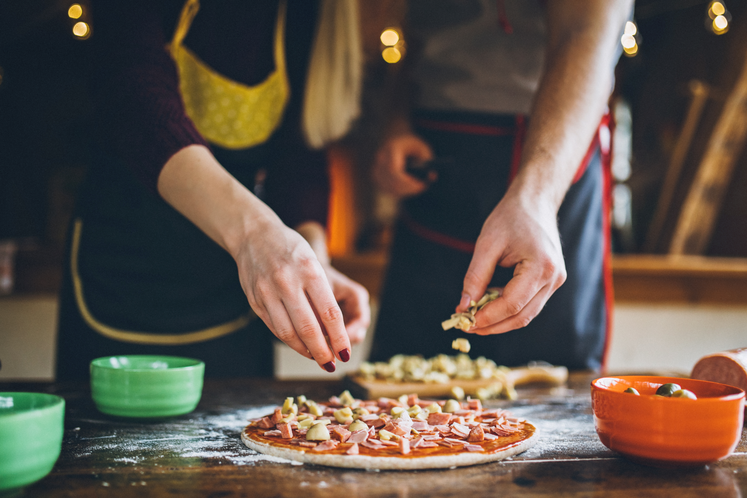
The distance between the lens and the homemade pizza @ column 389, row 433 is 0.809 m.
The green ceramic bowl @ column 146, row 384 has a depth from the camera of 0.869 m.
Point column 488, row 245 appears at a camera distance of 0.851 m.
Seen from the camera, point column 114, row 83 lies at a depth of 0.954 m.
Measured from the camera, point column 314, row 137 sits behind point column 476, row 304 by 0.419 m.
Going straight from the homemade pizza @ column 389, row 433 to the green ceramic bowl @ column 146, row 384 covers 0.278 m.
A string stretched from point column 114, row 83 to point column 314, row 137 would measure 0.407 m.
